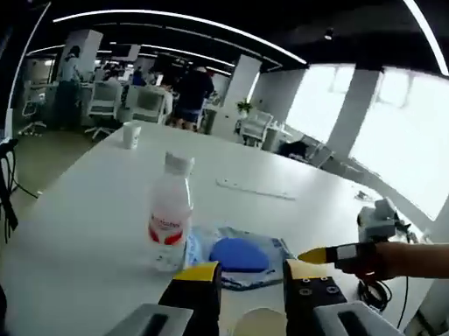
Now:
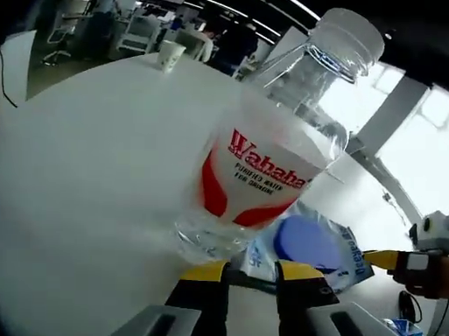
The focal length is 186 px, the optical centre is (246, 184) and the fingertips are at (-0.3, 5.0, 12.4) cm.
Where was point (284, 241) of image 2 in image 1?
[216, 255]
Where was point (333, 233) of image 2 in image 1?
[263, 244]
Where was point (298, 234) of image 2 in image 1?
[229, 250]
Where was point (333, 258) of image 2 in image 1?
[263, 262]
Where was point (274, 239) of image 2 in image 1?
[209, 255]
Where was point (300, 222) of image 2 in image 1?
[231, 242]
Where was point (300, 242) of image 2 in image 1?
[232, 255]
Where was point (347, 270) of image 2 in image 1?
[274, 269]
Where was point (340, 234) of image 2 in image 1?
[271, 244]
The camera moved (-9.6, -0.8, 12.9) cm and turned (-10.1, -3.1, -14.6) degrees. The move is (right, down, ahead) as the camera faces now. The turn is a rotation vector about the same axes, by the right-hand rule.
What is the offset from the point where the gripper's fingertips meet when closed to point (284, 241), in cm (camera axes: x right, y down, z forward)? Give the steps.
In image 1: (216, 255)
Lens distortion: too large to triangulate
Estimated depth ≈ 17.9 cm
Right of the camera ≈ 3.8 cm
Down from the camera ≈ 5.8 cm
From the fingertips = (right, down, depth) - fingertips = (3.8, 5.8, 17.9) - (-0.3, 5.0, 12.4) = (4.1, 0.8, 5.5) cm
If I closed now, would that point be between the fingertips? no
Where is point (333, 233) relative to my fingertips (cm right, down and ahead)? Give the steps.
In image 1: (263, 244)
Lens distortion: too large to triangulate
Estimated depth ≈ 25.0 cm
Right of the camera ≈ 13.0 cm
Down from the camera ≈ 7.3 cm
From the fingertips = (right, down, depth) - fingertips = (13.0, 7.3, 25.0) - (-0.3, 5.0, 12.4) = (13.3, 2.3, 12.6) cm
If I closed now, would that point be between the fingertips? no
